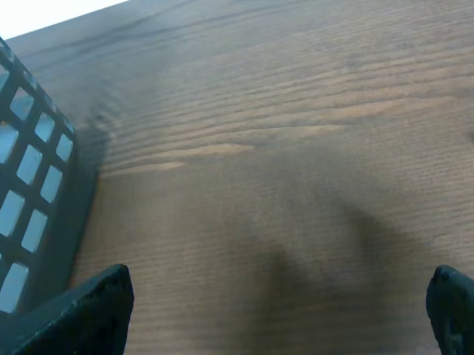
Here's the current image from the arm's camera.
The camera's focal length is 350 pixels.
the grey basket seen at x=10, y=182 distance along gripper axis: 11.1 centimetres
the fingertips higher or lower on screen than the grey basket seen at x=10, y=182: lower
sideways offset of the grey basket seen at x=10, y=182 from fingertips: left: 15.9 centimetres
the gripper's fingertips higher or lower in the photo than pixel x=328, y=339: higher
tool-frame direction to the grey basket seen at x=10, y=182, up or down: down
